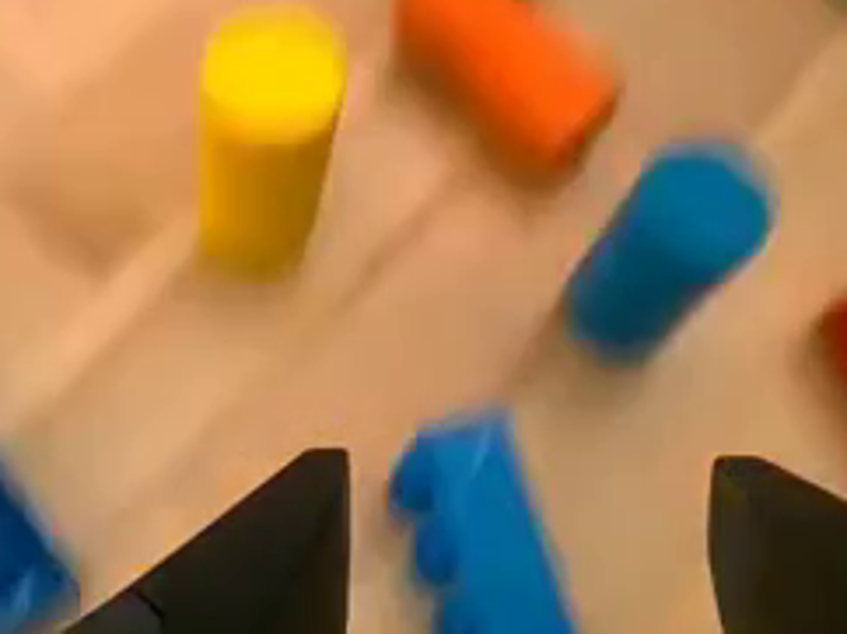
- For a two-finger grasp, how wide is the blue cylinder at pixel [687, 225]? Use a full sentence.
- The physical width of the blue cylinder at pixel [687, 225] comes out to 26 millimetres.
